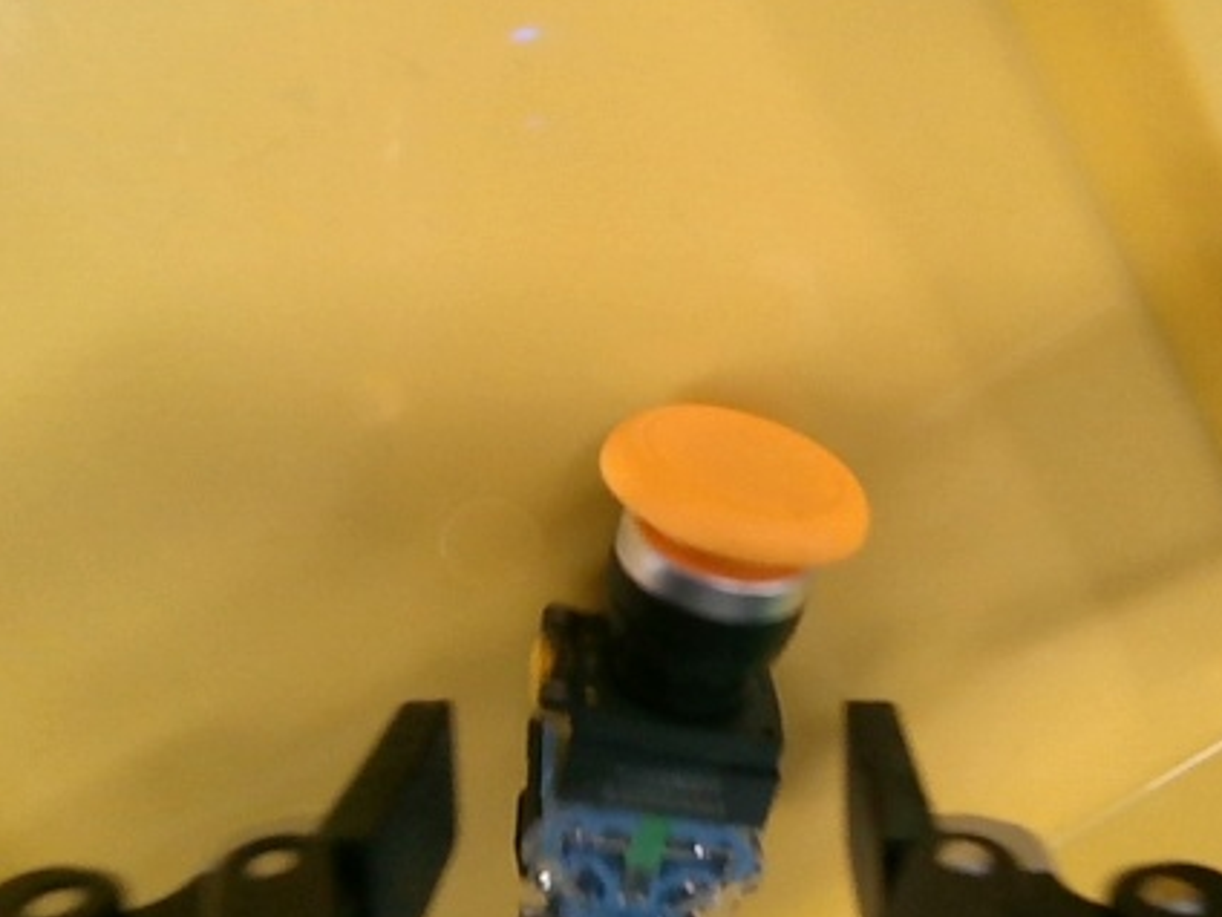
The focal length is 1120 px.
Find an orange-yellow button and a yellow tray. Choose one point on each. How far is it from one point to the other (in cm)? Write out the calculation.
Orange-yellow button: pixel (730, 488), depth ≈ 15.0 cm
Yellow tray: pixel (364, 87), depth ≈ 15.4 cm
Gap across the image ≈ 7.5 cm
Depth gap = 15.4 − 15.0 = 0.4 cm
Total distance = √(gap across the image² + depth gap²) = √(7.5² + 0.4²) = 7.5 cm
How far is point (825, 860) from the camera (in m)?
0.207
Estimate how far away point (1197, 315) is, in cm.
17.8
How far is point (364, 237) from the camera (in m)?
0.160
